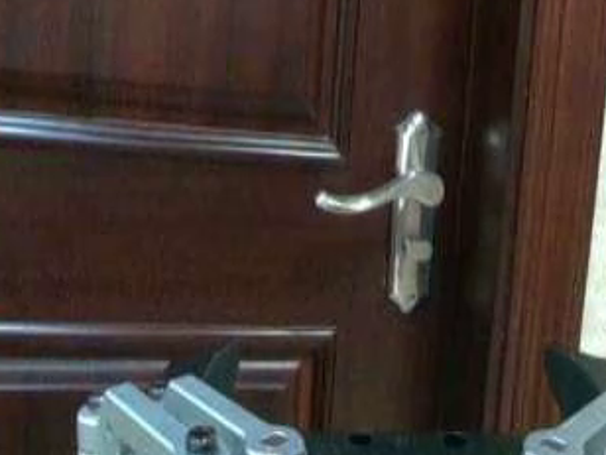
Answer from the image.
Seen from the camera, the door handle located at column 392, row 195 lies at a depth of 56.0 centimeters.
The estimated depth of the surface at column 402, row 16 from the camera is 57.6 centimeters.
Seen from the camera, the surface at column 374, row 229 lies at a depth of 60.1 centimeters.
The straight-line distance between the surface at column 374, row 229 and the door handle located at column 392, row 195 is 4.8 centimeters.
